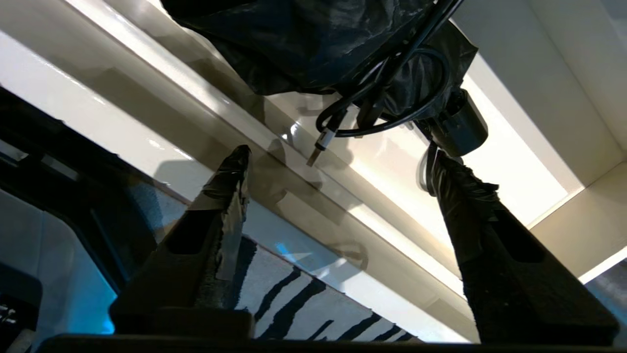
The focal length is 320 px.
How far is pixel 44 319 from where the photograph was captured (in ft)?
1.202

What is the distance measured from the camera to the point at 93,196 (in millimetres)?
368

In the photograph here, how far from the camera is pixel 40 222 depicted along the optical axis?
31.7cm

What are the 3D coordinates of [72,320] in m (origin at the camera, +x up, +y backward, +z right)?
(-0.171, -0.373, -0.286)

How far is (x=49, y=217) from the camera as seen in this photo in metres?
0.315

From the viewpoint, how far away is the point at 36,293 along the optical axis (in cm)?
35.2

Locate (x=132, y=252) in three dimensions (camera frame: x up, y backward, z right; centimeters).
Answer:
(-9.7, -40.6, -23.5)

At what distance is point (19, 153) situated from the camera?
0.352 meters

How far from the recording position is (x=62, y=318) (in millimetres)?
370

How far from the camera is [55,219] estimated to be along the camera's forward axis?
316mm

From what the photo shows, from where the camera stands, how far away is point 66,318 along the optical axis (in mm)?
370
